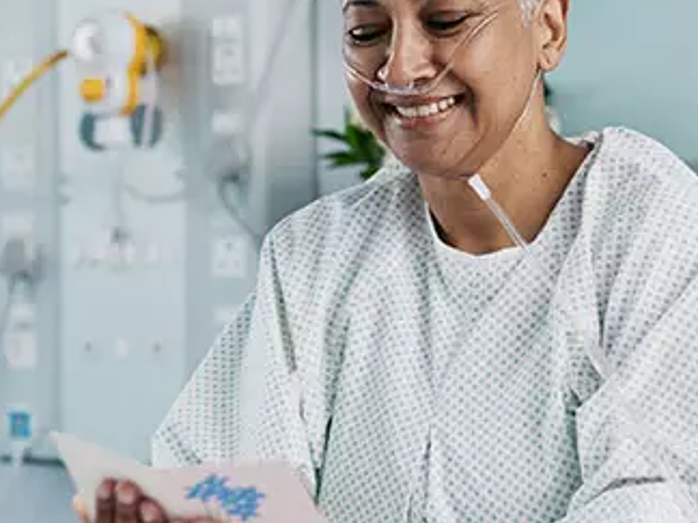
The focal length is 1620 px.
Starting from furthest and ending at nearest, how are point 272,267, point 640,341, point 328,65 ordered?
1. point 328,65
2. point 272,267
3. point 640,341

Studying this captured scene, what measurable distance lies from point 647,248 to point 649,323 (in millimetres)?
69

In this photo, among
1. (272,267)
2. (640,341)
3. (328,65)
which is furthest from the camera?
(328,65)

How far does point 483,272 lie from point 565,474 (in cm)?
21

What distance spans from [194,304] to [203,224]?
0.45ft

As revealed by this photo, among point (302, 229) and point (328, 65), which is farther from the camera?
point (328, 65)

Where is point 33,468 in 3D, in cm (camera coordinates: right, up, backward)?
(-58, -38, -301)

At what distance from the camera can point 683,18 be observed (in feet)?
8.22

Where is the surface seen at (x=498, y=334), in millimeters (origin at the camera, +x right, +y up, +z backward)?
(133, -65, -1441)

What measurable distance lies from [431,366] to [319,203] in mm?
245

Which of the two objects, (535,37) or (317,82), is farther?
(317,82)

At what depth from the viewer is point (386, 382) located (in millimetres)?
1482

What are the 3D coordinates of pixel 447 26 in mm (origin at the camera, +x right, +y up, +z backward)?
(85, 204, -1407)

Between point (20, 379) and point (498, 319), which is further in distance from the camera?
point (20, 379)

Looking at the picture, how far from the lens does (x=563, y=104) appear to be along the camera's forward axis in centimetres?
259

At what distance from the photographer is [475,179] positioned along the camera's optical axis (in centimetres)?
146

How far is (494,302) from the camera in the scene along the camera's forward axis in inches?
57.4

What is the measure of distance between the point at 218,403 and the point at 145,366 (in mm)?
1227

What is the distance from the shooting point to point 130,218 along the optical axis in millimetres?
2832

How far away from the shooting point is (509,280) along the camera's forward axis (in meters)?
1.46

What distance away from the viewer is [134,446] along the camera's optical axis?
2811 millimetres

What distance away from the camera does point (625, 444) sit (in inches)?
51.7

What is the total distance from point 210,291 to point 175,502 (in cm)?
163
